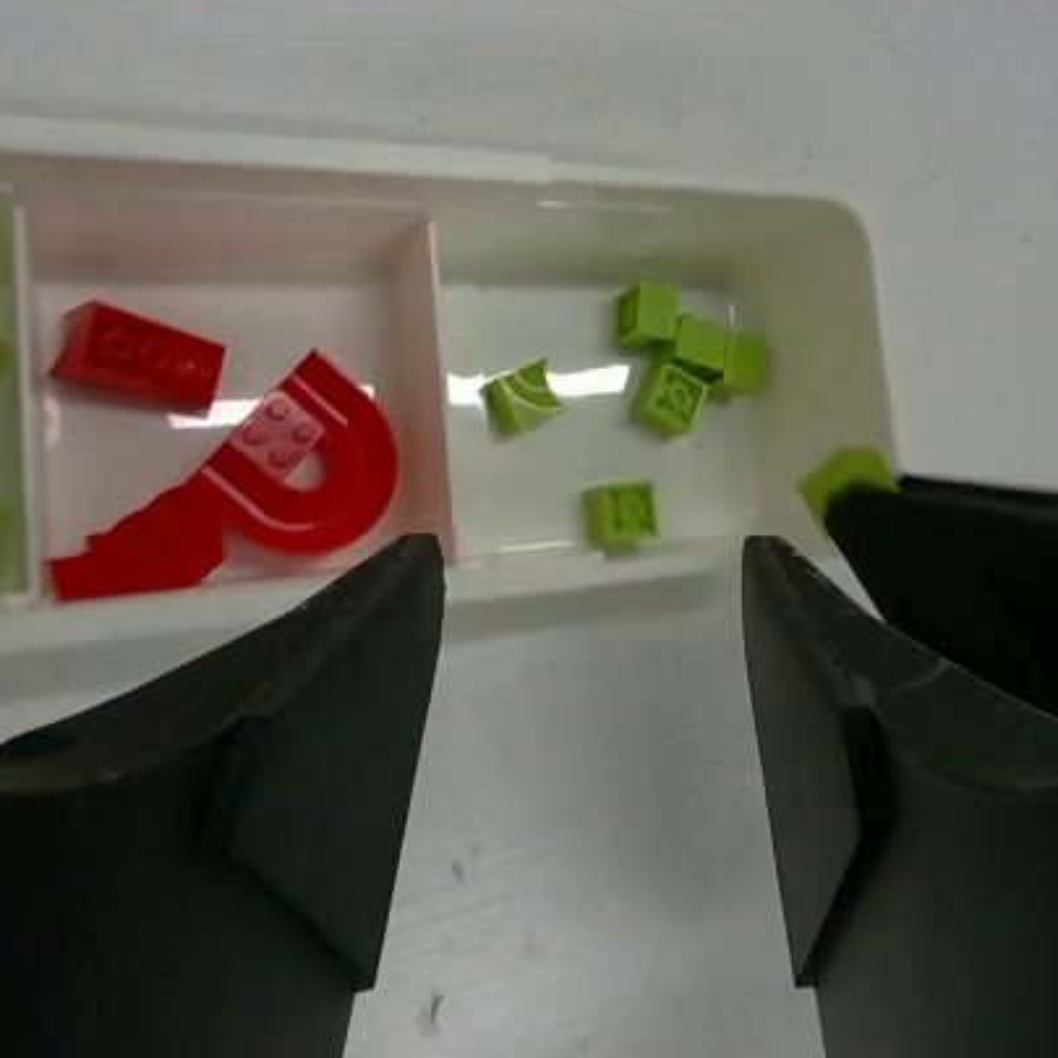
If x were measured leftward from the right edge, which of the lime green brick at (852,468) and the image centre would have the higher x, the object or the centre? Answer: the centre
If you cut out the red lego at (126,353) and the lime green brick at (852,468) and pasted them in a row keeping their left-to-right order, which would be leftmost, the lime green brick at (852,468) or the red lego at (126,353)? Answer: the red lego
